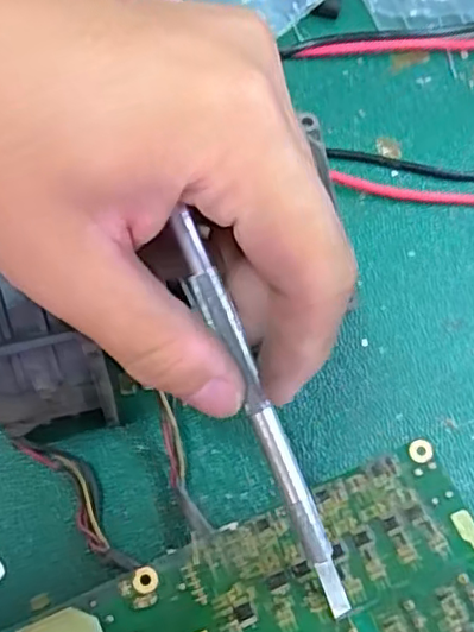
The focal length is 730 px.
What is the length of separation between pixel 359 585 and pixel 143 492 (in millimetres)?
84

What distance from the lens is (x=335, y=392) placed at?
0.280 meters

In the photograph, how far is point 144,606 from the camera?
209mm

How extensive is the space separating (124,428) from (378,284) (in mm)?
117

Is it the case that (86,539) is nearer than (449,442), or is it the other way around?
(86,539)

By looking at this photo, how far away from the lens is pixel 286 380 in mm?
186

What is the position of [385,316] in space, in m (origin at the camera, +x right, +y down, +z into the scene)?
(0.058, 0.002, 0.295)

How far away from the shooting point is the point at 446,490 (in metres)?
0.231

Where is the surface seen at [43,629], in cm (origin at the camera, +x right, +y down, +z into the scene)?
(-5.7, 9.2, 20.3)

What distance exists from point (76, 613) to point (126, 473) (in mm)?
62

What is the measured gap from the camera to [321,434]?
0.272 m

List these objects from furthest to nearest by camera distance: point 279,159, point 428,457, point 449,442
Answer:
1. point 449,442
2. point 428,457
3. point 279,159

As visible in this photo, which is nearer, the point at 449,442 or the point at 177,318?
the point at 177,318

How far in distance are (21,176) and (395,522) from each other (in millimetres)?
150

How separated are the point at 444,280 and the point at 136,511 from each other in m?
0.153

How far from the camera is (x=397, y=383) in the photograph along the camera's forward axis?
28.3cm

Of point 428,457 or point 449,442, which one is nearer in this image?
point 428,457

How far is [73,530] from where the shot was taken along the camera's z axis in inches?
9.65

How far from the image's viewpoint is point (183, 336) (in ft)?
0.587

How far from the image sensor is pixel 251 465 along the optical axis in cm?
26.6

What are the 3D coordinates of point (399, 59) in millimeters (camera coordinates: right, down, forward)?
(71, -111, 345)

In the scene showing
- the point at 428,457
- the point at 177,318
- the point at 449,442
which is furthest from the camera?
the point at 449,442

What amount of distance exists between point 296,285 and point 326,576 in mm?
95
